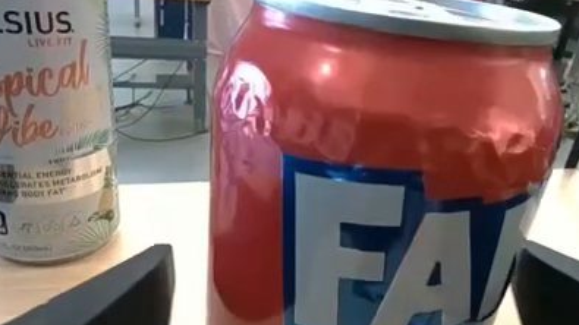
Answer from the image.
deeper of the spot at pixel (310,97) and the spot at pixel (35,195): The spot at pixel (35,195).
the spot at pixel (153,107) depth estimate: 3.355 m.
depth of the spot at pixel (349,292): 0.078 m.
